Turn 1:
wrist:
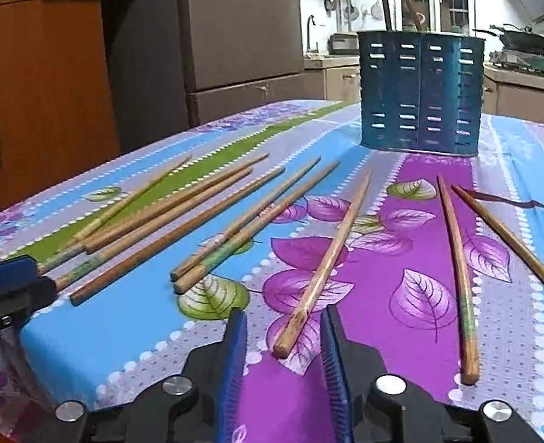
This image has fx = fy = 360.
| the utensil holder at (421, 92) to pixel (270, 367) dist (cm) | 34.3 |
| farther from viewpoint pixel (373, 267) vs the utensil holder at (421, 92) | utensil holder at (421, 92) |
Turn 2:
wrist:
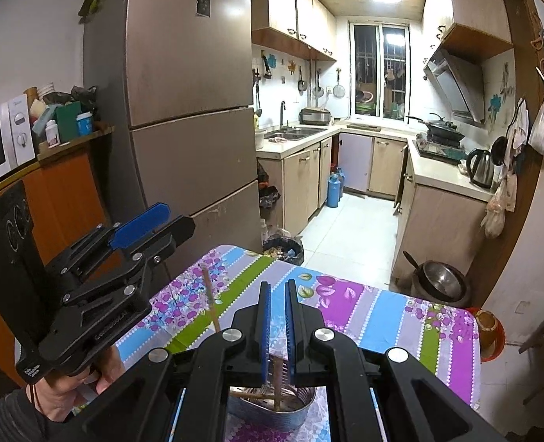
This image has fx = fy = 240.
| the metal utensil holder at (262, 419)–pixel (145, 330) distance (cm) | 33.6 |
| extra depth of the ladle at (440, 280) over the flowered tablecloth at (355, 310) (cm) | 63.0 |
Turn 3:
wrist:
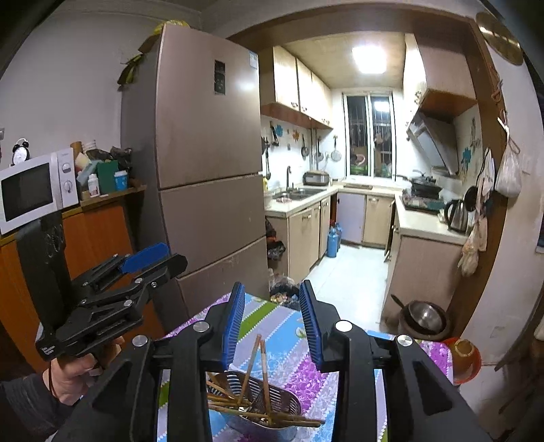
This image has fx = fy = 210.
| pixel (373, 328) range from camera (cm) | 133.0 |
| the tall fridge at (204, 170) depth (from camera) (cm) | 76.5 |
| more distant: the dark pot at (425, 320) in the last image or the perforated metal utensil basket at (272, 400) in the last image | dark pot |
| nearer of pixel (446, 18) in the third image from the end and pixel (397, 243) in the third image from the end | pixel (397, 243) in the third image from the end |
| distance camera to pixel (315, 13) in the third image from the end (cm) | 262.5 |
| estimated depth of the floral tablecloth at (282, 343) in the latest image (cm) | 49.9 |
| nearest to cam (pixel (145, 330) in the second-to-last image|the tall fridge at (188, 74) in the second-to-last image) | pixel (145, 330) in the second-to-last image |
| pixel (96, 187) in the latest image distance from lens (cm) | 59.0 |
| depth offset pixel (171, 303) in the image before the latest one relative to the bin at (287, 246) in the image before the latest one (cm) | -100.7 |
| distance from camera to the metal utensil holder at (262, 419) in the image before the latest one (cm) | 24.6 |
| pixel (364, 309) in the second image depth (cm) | 48.8 |
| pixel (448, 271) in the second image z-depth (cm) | 112.1 |
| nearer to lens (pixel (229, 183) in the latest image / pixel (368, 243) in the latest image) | pixel (229, 183) in the latest image |
